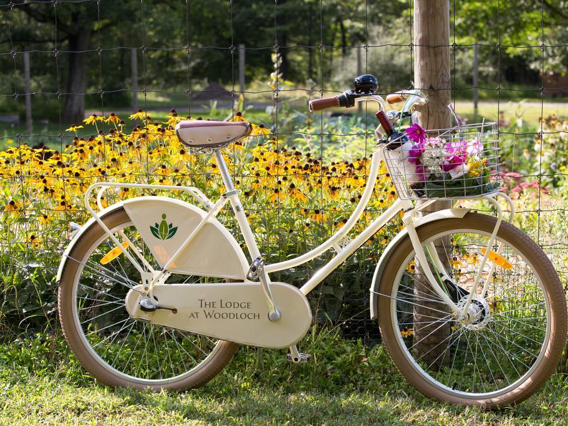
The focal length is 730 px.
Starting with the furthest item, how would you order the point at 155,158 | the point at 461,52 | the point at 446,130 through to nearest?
the point at 461,52
the point at 155,158
the point at 446,130

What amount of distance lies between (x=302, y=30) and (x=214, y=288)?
99.7 feet

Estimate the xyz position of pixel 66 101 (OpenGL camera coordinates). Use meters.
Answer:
(-6.68, 3.43, -22.51)

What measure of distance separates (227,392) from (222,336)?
31 cm

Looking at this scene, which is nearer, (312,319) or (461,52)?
(312,319)

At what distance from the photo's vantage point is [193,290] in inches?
127

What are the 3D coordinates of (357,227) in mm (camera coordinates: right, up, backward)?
(395, -80, -3912)

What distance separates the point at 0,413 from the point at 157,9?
21649 millimetres

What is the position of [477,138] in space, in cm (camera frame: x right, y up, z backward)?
(73, 28, -273)

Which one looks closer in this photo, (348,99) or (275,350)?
(348,99)

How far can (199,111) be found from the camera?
885 inches

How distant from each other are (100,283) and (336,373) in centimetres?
133

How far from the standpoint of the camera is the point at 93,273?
377 centimetres

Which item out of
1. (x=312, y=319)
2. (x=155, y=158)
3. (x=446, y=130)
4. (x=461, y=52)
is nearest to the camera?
(x=446, y=130)

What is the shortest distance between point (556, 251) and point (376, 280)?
1.86m

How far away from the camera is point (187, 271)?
326 centimetres

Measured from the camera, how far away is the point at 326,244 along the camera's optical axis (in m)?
3.15

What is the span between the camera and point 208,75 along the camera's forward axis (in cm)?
3247

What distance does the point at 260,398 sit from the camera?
3295mm

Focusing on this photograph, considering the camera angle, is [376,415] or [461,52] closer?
[376,415]

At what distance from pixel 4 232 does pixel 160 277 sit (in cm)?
131

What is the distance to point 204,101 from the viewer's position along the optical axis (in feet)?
87.6

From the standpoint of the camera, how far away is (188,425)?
3064 millimetres
